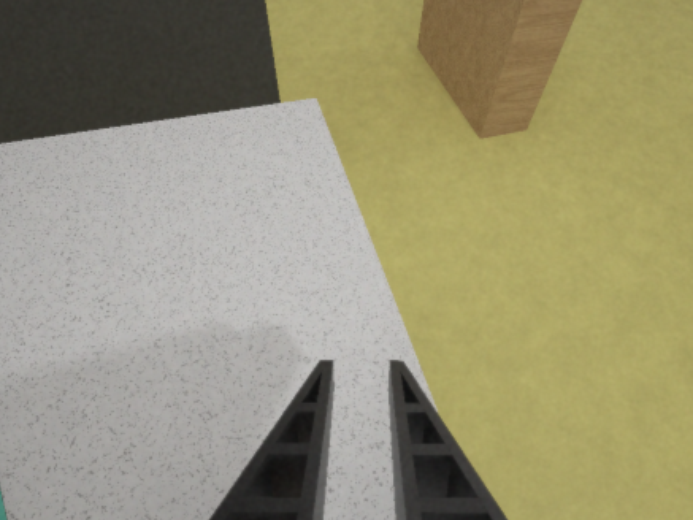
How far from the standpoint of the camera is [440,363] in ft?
2.910

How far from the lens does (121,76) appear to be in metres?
0.573

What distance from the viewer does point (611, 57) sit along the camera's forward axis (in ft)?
5.143

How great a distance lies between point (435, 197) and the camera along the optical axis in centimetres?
115.4

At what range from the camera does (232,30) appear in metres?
0.559

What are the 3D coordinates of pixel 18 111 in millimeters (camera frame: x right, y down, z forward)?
(-433, -197, 578)

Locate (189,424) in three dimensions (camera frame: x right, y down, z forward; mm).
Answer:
(-55, 58, 154)

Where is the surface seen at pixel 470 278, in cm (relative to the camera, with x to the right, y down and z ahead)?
(30.1, 4.4, 100.6)

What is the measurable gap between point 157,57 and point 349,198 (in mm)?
490

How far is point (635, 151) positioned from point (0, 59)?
1.518m

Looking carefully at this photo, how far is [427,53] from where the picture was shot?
1.507 m

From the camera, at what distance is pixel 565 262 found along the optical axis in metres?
1.031

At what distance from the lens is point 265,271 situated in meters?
0.190

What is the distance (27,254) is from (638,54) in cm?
206.5

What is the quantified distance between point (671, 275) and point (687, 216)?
0.770 feet

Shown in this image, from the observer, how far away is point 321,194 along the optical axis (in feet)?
0.710

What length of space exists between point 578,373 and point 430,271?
1.257ft
